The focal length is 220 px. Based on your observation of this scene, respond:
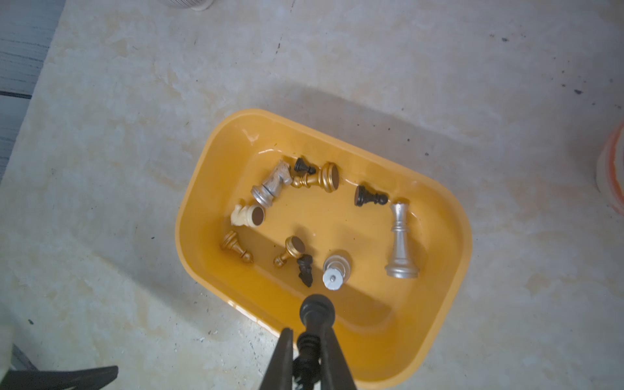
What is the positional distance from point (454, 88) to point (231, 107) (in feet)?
0.855

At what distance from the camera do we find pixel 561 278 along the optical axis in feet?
0.652

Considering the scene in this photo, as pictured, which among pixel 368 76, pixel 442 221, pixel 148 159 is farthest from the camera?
pixel 148 159

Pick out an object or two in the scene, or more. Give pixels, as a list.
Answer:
- storage box (452, 249)

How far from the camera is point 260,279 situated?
0.796 ft

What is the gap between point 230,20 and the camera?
29.7cm

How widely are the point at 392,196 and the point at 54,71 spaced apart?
0.576 metres

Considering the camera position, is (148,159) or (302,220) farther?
(148,159)

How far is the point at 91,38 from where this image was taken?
355mm

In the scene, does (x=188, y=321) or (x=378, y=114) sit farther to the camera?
(x=188, y=321)

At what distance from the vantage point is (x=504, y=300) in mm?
207

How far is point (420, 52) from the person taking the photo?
23.8cm

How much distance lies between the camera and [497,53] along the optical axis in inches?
8.70

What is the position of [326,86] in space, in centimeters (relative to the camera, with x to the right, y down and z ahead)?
(2.1, -13.0, 26.0)

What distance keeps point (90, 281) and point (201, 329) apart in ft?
0.656

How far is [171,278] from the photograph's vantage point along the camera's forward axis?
0.294 metres

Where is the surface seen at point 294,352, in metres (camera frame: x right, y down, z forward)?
(-0.010, 0.100, 0.158)

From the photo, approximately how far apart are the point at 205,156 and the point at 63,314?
0.359 m
